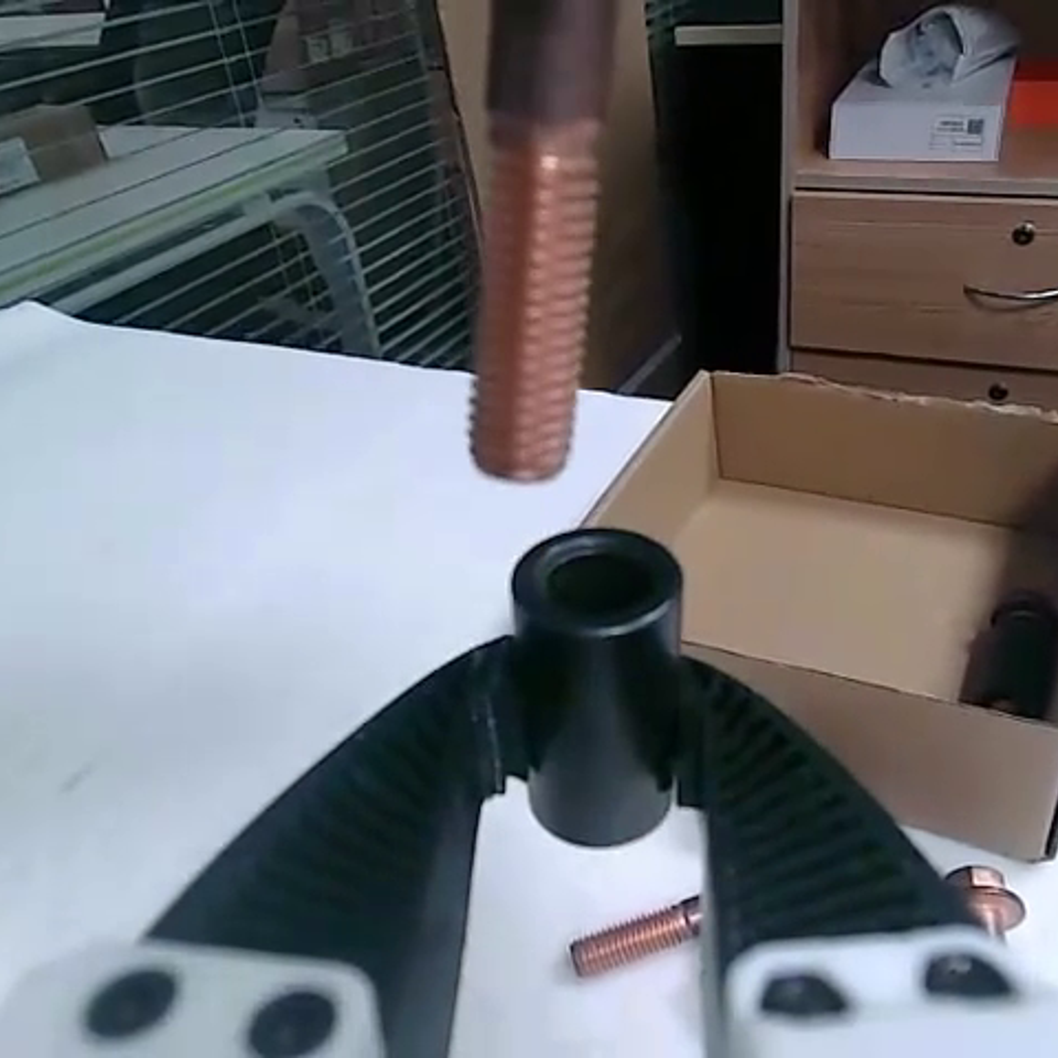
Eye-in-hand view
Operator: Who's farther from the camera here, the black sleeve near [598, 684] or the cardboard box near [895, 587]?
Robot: the cardboard box
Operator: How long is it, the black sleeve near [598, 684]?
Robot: 4.2 centimetres
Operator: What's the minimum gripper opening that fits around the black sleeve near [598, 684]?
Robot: 2.1 centimetres
